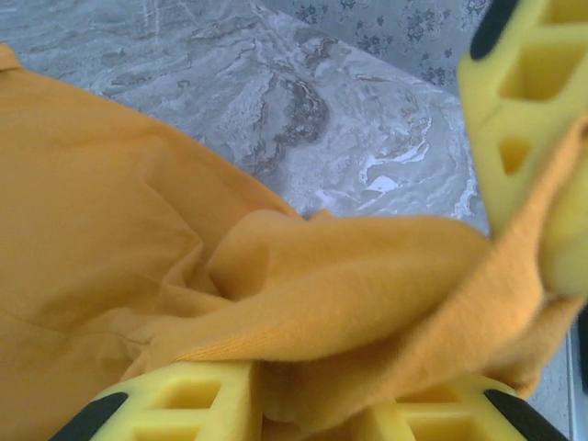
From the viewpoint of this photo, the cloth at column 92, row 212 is 0.265 metres away.
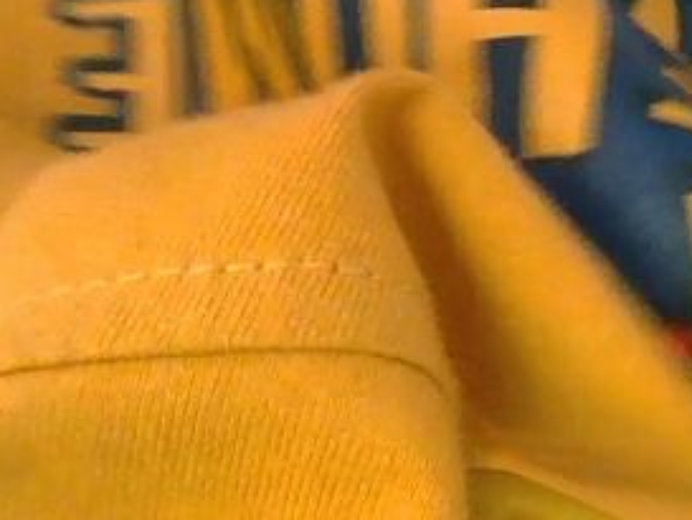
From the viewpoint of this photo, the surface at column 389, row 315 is 0.076 metres away.
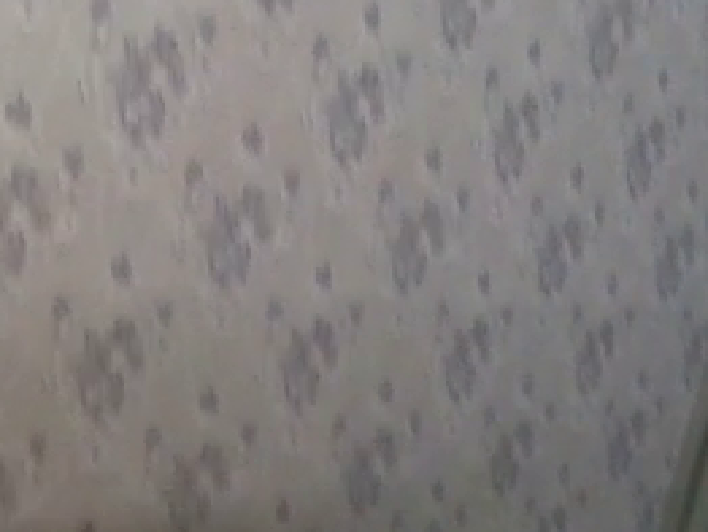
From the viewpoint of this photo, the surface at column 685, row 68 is 0.682 metres away.
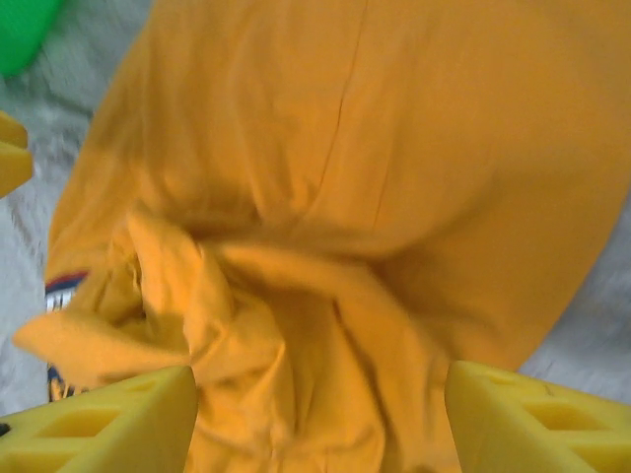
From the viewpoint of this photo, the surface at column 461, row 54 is 0.273 metres away.
